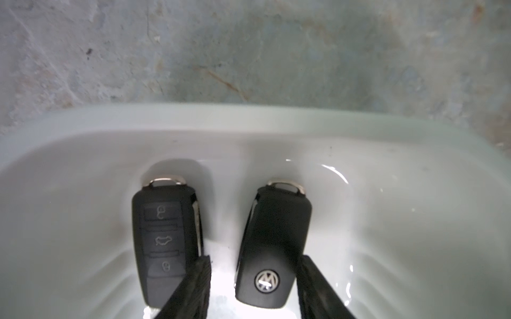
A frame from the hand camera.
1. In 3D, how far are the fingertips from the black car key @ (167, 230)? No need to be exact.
Roughly 5 centimeters
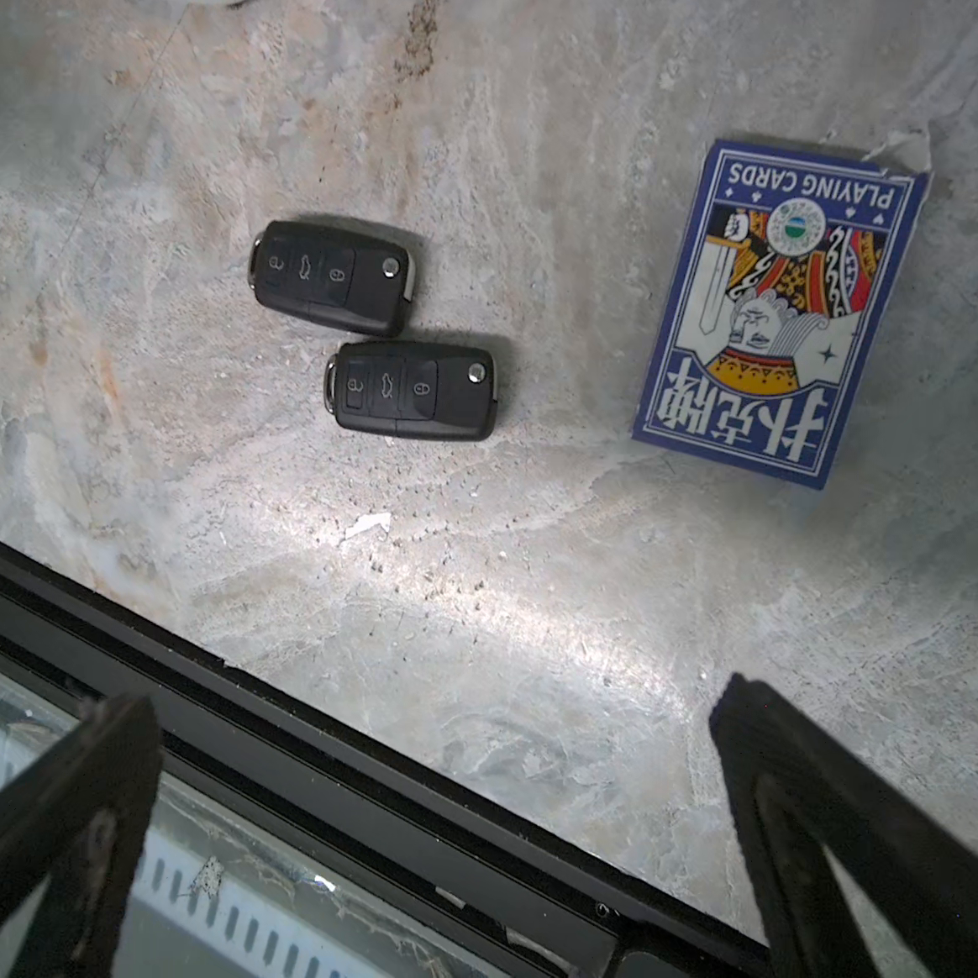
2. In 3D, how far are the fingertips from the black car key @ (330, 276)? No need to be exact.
Roughly 18 centimeters
